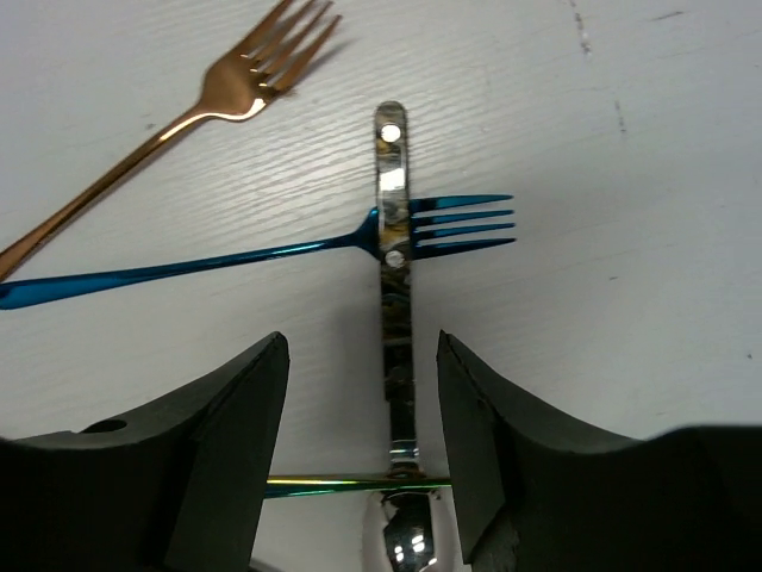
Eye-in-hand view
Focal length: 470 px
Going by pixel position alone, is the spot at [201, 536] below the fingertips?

Yep.

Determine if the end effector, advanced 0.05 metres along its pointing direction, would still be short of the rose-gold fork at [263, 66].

Yep.

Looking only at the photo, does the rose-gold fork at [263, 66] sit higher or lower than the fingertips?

In the photo, the rose-gold fork at [263, 66] appears higher than the fingertips.

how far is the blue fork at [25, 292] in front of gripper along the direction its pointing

0.039 metres along the approach axis.

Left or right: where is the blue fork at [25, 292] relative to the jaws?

Left, as far as I can tell.

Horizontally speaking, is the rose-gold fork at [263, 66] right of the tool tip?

Nope.

